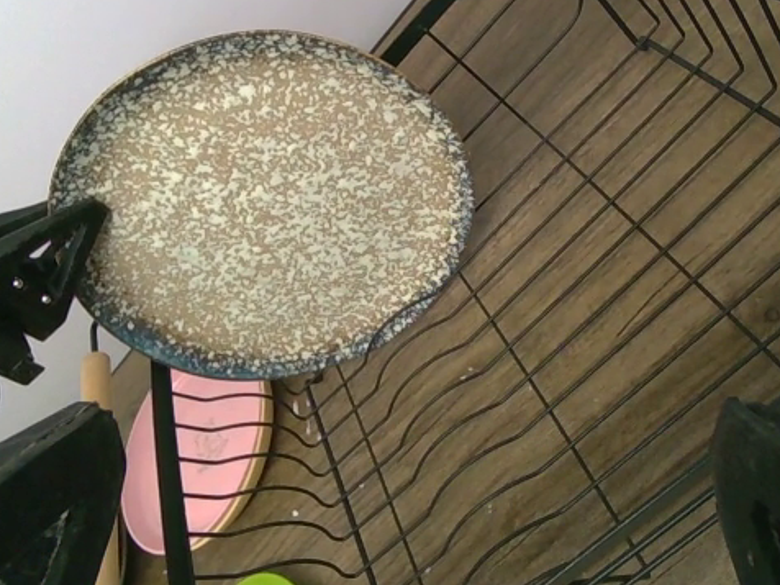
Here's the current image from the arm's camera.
(1) Checking: how far is the speckled plate at pixel (282,185) from my camera right now? Give it in inches. Round it.
Solution: Approximately 17 inches.
(2) What's the lateral misalignment of the speckled plate at pixel (282,185) relative to the jaws? Give it in inches. Round it.
Solution: Left 3 inches.
